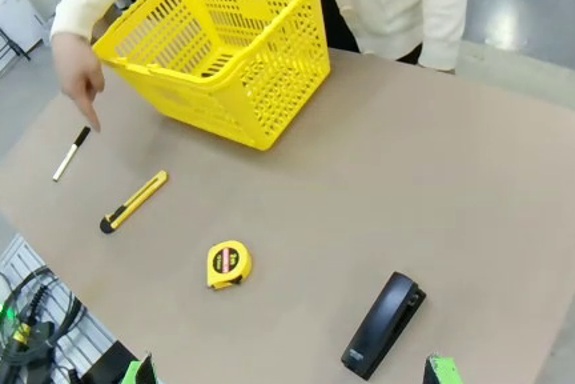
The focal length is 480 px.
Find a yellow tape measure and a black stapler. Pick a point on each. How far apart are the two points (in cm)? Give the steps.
Yellow tape measure: at (229, 263), depth ≈ 63.0 cm
Black stapler: at (401, 296), depth ≈ 48.9 cm
Gap across the image ≈ 19.5 cm
Depth gap = 63.0 − 48.9 = 14.1 cm
Distance = √(gap across the image² + depth gap²) = √(19.5² + 14.1²) = 24.1 cm
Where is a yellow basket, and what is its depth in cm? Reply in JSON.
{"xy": [221, 46], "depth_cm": 90.8}
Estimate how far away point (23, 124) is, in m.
3.052
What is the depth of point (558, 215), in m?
0.517
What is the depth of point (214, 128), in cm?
75.3
